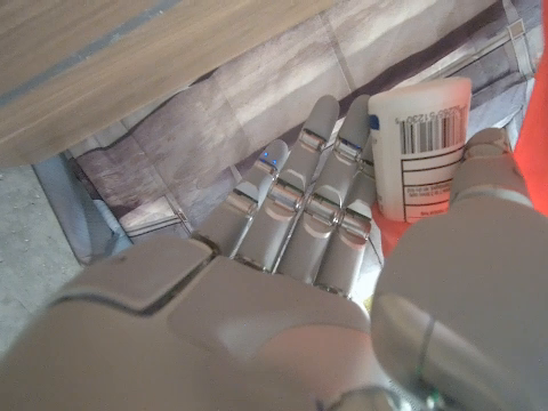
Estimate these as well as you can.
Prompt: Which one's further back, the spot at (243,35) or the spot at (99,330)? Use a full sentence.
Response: Of the pair the spot at (243,35) and the spot at (99,330), the one farther out is the spot at (243,35).

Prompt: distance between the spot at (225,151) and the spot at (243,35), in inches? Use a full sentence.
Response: The direct distance between the spot at (225,151) and the spot at (243,35) works out to 8.3 inches.

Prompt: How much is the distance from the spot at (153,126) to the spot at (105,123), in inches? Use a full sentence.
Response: The spot at (153,126) and the spot at (105,123) are 3.3 inches apart.

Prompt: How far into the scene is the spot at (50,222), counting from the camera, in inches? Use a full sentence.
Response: The distance from the camera to the spot at (50,222) is 23.0 inches.

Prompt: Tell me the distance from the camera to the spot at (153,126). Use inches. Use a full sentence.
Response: The spot at (153,126) is at a depth of 23.4 inches.

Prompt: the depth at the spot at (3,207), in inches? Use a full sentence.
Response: The camera is separated from the spot at (3,207) by 20.6 inches.

